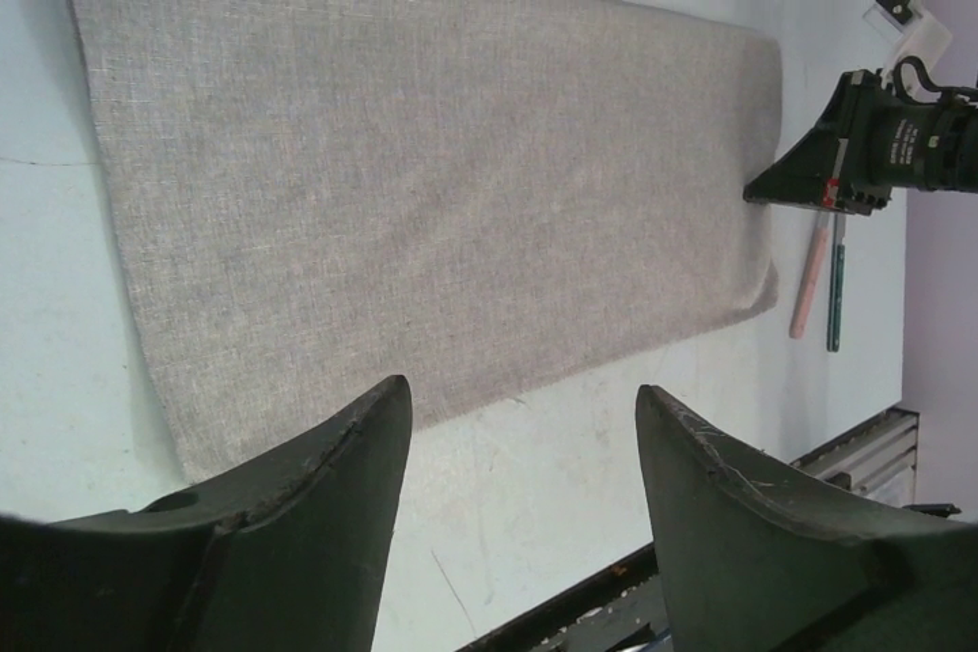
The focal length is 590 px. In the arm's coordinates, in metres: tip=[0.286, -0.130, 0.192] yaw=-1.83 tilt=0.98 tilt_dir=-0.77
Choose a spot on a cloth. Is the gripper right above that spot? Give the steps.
Cloth: pixel (425, 179)
Where the gripper would land: (310, 343)
Error right in the image ≈ 0.065 m
Error up in the image ≈ 0.089 m
Image right, in the arm's axes = (cos(yaw), sin(yaw)) = (cos(-1.83), sin(-1.83)) = (-0.256, -0.967)
Image up, in the arm's axes = (-sin(yaw), cos(yaw)) = (0.967, -0.256)
Move = error right × image right + error up × image up = 0.065 × (-0.256, -0.967) + 0.089 × (0.967, -0.256) = (0.069, -0.086) m
Target = tip + move = (0.286, -0.130) + (0.069, -0.086) = (0.355, -0.216) m
Distance to move = √(0.069² + (-0.086)²) = 0.110 m
Lined up (within 0.02 m)? 0.110 ≥ 0.02, so no
